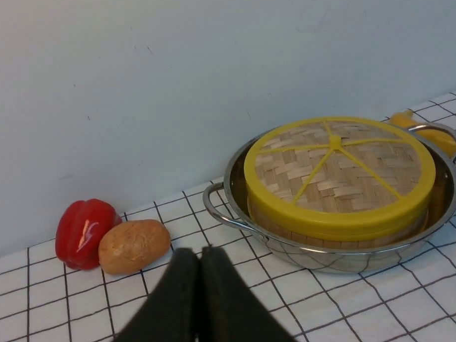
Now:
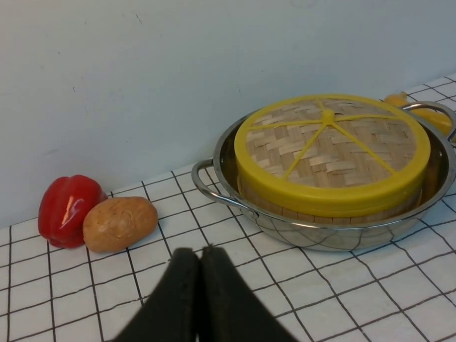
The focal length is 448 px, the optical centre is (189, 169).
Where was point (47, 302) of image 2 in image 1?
[65, 324]
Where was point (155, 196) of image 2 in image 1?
[168, 217]
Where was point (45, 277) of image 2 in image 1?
[63, 299]
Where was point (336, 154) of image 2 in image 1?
[343, 179]
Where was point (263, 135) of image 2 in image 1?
[272, 159]
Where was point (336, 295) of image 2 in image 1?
[344, 317]
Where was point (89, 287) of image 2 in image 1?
[105, 309]
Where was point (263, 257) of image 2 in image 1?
[273, 279]
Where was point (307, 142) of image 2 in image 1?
[314, 167]
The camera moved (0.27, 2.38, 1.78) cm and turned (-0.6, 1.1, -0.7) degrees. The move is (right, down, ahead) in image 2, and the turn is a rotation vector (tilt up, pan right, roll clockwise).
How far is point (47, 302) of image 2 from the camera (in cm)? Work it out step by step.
Match in image 1: (65, 324)
Lens distortion: small
Without the rotation = (65, 324) rotated by (0.6, -1.1, 0.7) degrees = (54, 318)
Parallax in y = 318 - 302 = 16 px
Pixels from centre = 318 - 169 = 149 px
Depth = (focal length × move down - pixels from centre × move ahead) / parallax = (448 × 2.38 - 149 × 1.78) / 16 = (1066.24 - 265.22) / 16 = 801.02 / 16 = 50.1 cm
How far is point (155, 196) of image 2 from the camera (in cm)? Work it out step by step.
Match in image 1: (168, 217)
Lens distortion: small
Without the rotation = (168, 217) rotated by (0.6, -1.1, 0.7) degrees = (159, 212)
Parallax in y = 212 - 196 = 16 px
Pixels from centre = 212 - 169 = 43 px
Depth = (focal length × move down - pixels from centre × move ahead) / parallax = (448 × 2.38 - 43 × 1.78) / 16 = (1066.24 - 76.54) / 16 = 989.7 / 16 = 61.9 cm
